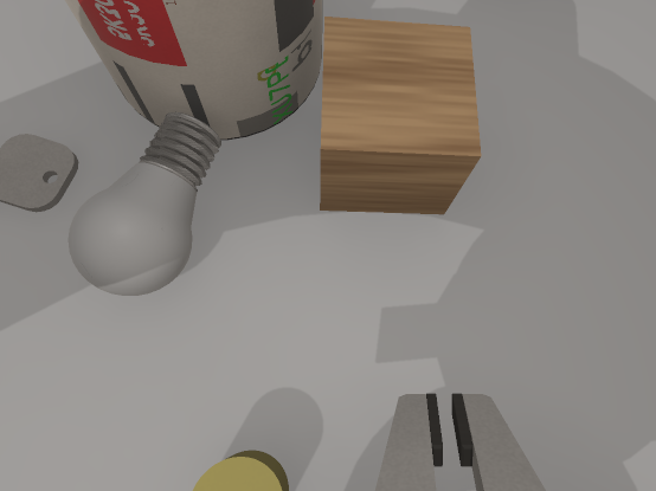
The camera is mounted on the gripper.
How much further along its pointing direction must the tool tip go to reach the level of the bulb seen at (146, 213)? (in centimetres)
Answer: 2.3 cm.
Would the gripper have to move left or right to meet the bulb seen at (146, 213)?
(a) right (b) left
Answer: b
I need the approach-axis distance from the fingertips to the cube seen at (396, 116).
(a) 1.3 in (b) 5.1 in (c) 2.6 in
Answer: a
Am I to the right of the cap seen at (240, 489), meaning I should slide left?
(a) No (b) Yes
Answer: b
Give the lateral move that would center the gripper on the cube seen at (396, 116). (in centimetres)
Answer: Left 1.1 cm.
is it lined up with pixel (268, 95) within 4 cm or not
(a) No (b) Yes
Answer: a
